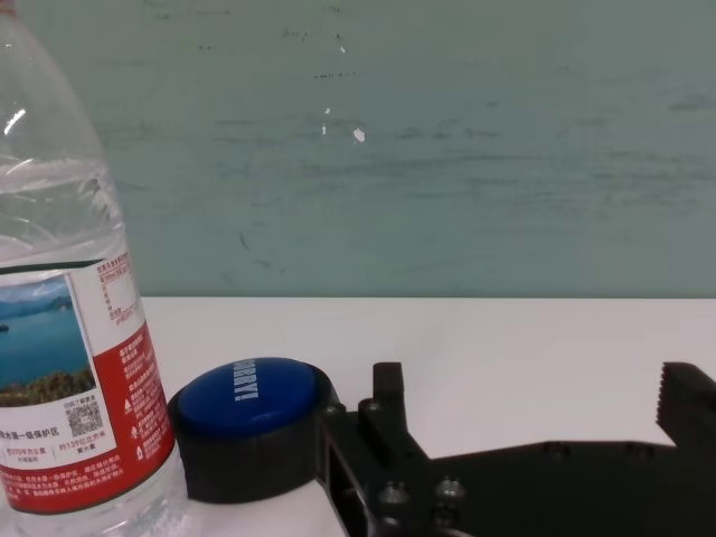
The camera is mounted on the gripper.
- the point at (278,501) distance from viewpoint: 29.0 cm.
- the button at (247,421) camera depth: 28.9 cm.
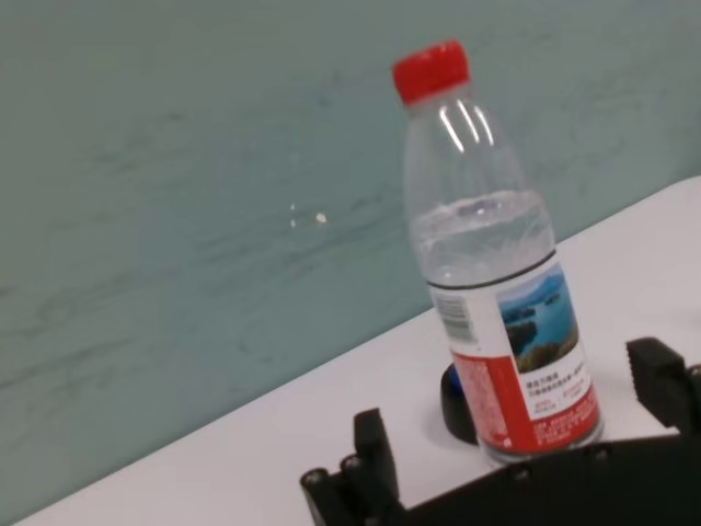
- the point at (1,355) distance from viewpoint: 47.8 cm.
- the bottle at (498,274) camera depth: 28.7 cm.
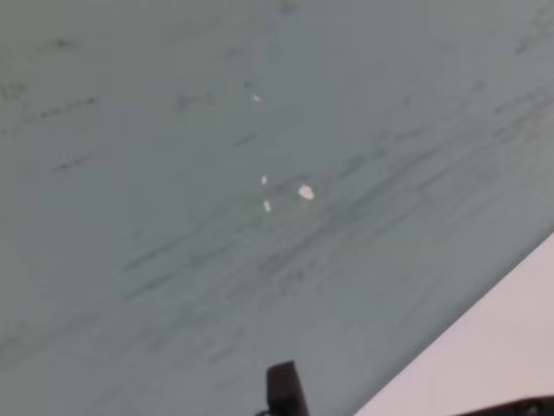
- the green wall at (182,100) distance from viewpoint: 34.0 cm.
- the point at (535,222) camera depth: 50.1 cm.
